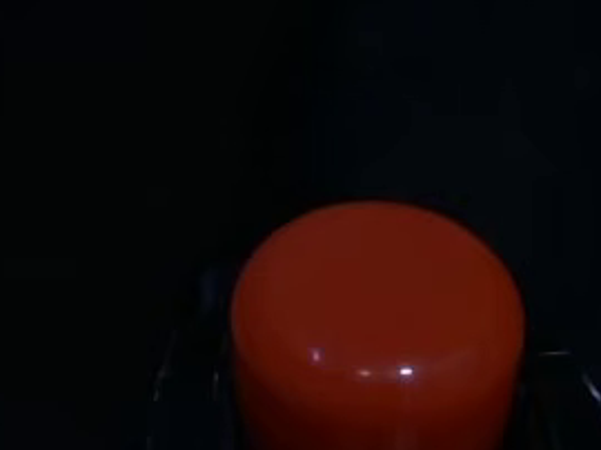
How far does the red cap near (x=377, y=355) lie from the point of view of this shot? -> That's 0.069m.
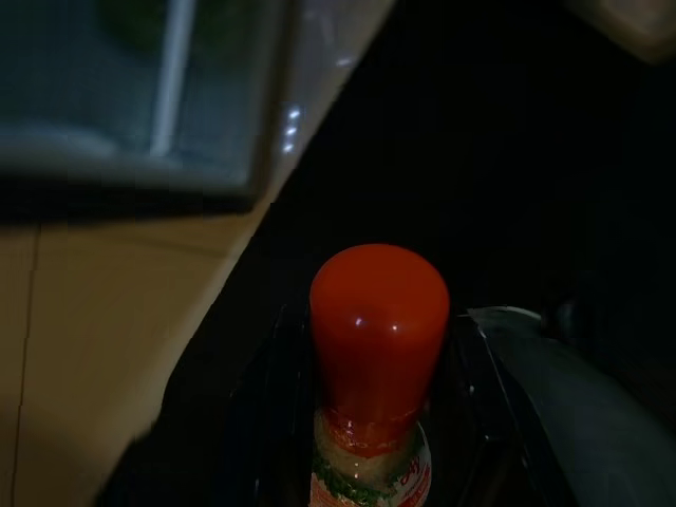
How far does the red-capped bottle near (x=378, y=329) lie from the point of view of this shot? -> That's 0.070m.
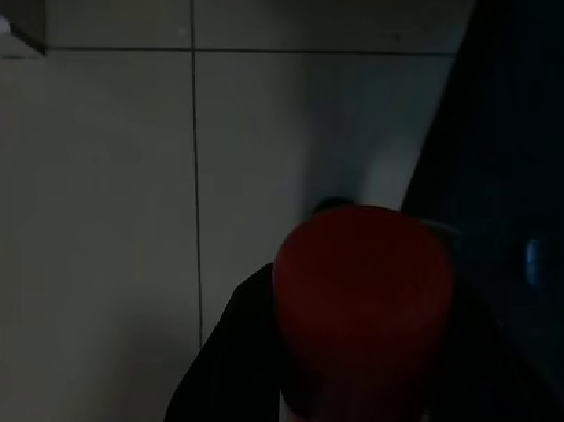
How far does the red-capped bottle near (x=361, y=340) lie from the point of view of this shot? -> That's 0.072m.
